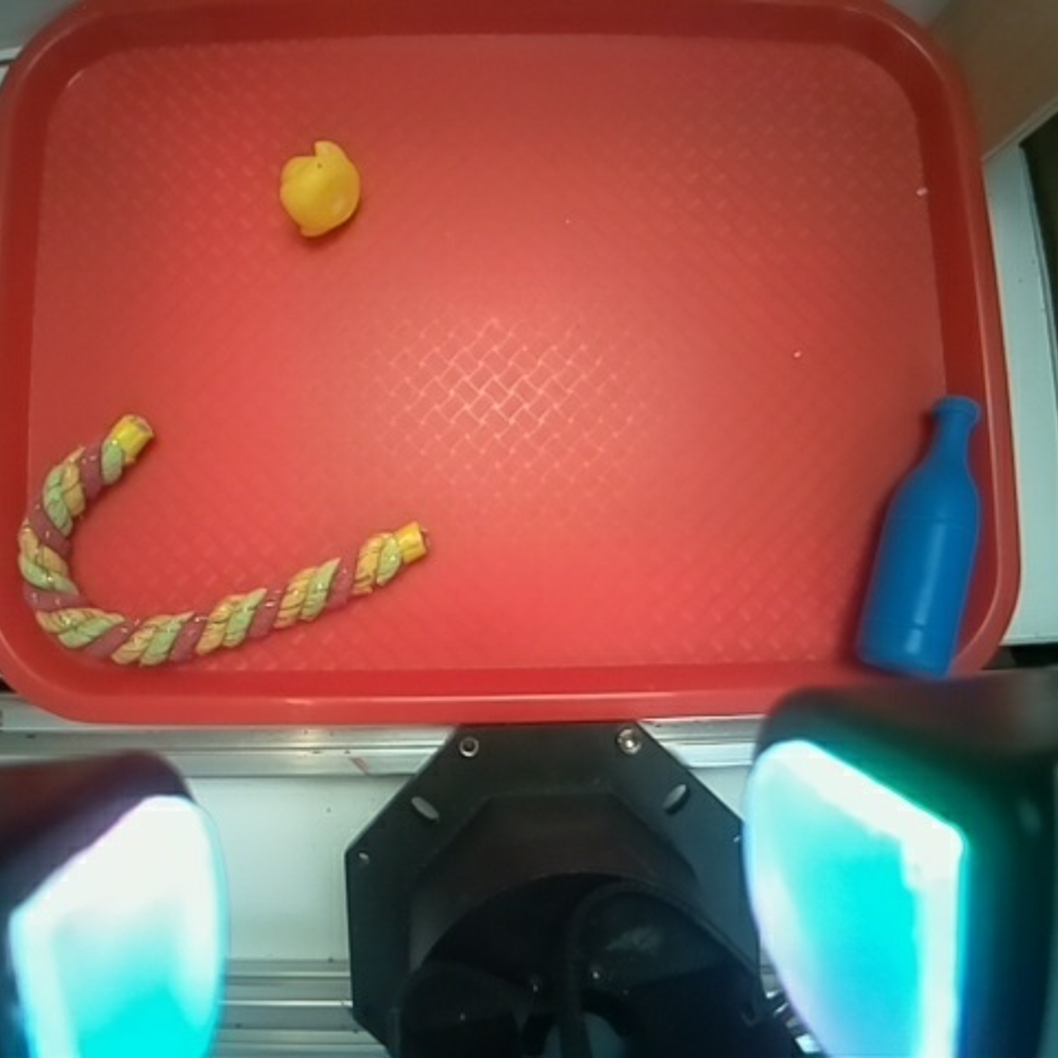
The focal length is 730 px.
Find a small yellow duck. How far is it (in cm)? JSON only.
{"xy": [322, 192], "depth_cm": 27.5}
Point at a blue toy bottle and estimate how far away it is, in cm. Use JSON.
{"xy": [924, 541], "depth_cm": 27.0}
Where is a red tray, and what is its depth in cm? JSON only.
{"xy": [704, 664], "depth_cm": 28.6}
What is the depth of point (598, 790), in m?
0.26
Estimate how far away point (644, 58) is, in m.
0.30
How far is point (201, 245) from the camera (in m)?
0.29
